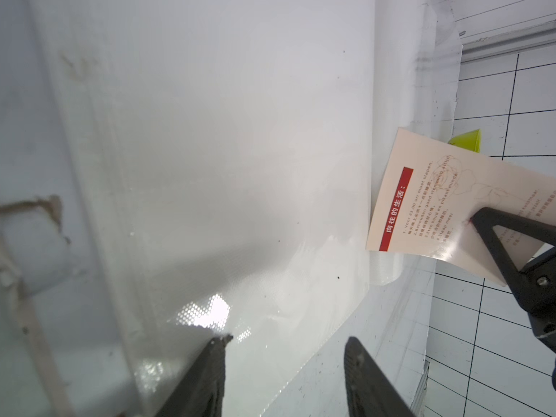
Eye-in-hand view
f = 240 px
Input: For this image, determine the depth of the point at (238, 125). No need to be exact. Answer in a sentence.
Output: The distance from the camera to the point at (238, 125) is 9 cm.
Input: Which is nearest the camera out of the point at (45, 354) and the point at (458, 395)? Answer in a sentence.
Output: Looking at the point at (45, 354) and the point at (458, 395), what sits nearer the lens is the point at (45, 354).
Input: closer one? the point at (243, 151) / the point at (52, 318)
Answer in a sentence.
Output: Of the point at (243, 151) and the point at (52, 318), the shallower in depth is the point at (52, 318).
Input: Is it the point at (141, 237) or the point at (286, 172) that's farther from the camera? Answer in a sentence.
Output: As for the point at (141, 237) and the point at (286, 172), the farther away is the point at (286, 172).
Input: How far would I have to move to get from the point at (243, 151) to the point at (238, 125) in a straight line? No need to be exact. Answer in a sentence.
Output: Going straight from the point at (243, 151) to the point at (238, 125) covers 1 cm.
